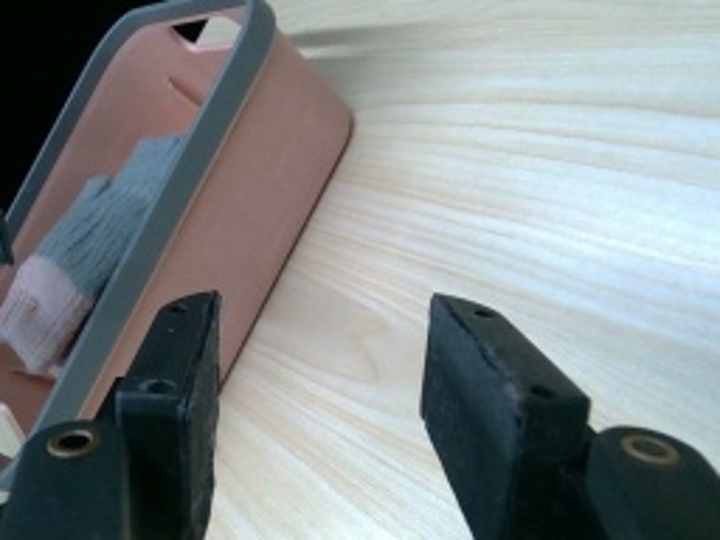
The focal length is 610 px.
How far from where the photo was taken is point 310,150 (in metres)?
0.32

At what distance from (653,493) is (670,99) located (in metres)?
0.21

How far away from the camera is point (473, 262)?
25.8cm

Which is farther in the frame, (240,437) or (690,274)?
(240,437)

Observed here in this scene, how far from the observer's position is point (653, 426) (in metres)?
0.20

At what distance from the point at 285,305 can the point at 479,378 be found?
23.6 cm

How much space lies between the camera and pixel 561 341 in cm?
22.3

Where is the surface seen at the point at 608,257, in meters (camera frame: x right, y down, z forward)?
(0.084, -0.004, 0.226)

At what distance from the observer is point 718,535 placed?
6.0cm

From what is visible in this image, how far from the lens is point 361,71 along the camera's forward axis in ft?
1.18

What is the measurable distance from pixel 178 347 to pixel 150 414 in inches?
0.56

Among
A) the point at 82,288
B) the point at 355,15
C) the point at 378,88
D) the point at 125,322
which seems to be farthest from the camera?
the point at 355,15

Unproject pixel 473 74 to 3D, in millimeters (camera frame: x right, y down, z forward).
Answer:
(52, -92, 303)

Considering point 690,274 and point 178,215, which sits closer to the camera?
point 690,274

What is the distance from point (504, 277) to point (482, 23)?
14.0 centimetres

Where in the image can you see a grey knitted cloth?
[102,234]

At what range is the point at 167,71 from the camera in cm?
42.1

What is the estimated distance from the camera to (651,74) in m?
0.25
